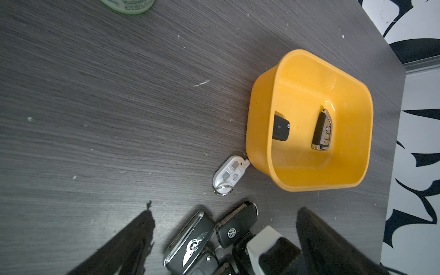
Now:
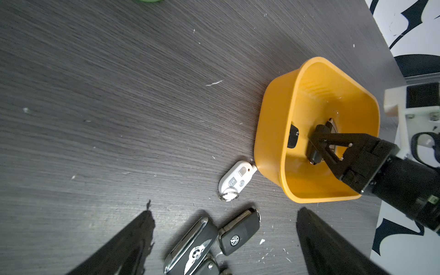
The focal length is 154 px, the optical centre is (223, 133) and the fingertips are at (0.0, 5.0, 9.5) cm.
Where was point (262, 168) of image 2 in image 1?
[253, 162]
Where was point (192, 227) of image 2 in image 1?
[189, 221]
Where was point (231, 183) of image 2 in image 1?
[224, 177]
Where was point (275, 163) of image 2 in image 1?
[263, 156]
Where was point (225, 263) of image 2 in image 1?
[225, 257]
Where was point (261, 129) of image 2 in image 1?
[250, 125]
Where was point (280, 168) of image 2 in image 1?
[267, 160]
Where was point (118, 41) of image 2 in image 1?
[108, 52]
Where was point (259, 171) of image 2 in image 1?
[253, 165]
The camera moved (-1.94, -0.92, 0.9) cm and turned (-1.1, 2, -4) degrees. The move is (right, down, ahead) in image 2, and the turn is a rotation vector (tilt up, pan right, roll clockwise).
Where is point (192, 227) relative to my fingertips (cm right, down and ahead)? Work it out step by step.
In image 1: (189, 221)
Lens distortion: small
With the camera's turn undone = (189, 221) rotated by (1.1, -2, 4) degrees = (178, 215)
Disparity in x = 178 - 192 = -14 px
Pixels from centre = 178 - 223 = -45 px
Depth = (focal length * move right - pixels from centre * move ahead) / disparity = (154 * (-1.94) - (-45) * 0.9) / (-14) = (-298.76 - (-40.5)) / (-14) = -258.26 / (-14) = 18.4 cm
Right of the camera: about -3.7 cm
Down from the camera: about 10.6 cm
Offset = (right, down, depth) - fingertips = (-3.7, 10.6, 18.4) - (0.0, 5.0, 9.5) = (-3.7, 5.6, 8.9) cm
If I closed now, would that point be between the fingertips? no
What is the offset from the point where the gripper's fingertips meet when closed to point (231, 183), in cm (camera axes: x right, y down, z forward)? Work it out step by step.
In image 1: (224, 177)
Lens distortion: small
With the camera's turn undone = (224, 177) rotated by (1.1, -2, 4) degrees = (216, 174)
Disparity in x = 216 - 231 = -15 px
Pixels from centre = 216 - 223 = -7 px
Depth = (focal length * move right - pixels from centre * move ahead) / disparity = (154 * (-1.94) - (-7) * 0.9) / (-15) = (-298.76 - (-6.3)) / (-15) = -292.46 / (-15) = 19.5 cm
Right of the camera: about 1.1 cm
Down from the camera: about 6.0 cm
Offset = (right, down, depth) - fingertips = (1.1, 6.0, 19.5) - (0.0, 5.0, 9.5) = (1.1, 1.0, 10.0) cm
If I closed now, would that point be between the fingertips? no
